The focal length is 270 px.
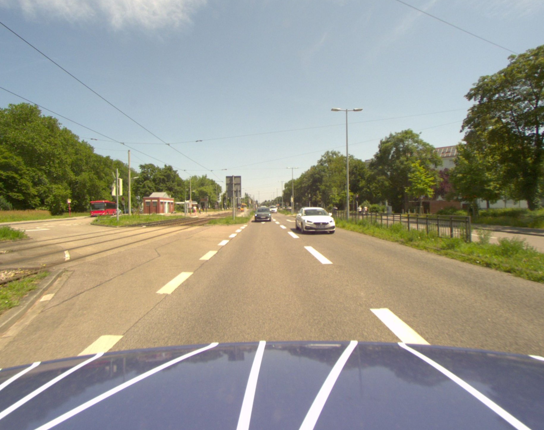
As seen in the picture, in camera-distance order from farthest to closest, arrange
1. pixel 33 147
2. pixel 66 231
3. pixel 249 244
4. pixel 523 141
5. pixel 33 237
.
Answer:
pixel 33 147 → pixel 523 141 → pixel 66 231 → pixel 33 237 → pixel 249 244

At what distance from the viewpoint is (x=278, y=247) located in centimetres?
1064

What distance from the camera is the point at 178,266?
7.34m

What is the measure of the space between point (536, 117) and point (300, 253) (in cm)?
2550

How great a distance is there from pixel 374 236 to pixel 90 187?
80709mm

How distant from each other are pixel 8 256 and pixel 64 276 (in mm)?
5046

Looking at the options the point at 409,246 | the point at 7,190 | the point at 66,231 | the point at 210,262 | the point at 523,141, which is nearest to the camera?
the point at 210,262

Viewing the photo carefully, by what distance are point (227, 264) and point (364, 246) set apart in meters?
5.74

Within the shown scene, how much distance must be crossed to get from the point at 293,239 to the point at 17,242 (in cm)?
1216

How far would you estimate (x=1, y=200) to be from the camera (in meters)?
40.2

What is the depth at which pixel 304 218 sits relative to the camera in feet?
53.2

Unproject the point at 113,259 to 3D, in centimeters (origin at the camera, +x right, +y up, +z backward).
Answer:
(-468, -132, -786)

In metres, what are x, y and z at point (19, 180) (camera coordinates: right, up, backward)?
(-43.35, 5.93, -44.77)

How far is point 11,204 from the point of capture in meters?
45.8

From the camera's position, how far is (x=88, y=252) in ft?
30.4

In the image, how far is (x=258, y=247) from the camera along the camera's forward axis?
10776 millimetres

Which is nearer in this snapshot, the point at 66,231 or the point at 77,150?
the point at 66,231

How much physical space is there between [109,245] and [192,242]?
10.8 ft

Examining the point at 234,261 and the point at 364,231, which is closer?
the point at 234,261

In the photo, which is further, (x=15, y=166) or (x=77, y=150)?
(x=77, y=150)

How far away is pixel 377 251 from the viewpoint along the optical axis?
947 centimetres

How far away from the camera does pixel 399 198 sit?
4484 cm

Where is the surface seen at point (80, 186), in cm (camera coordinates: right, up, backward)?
(-5036, 760, -6909)
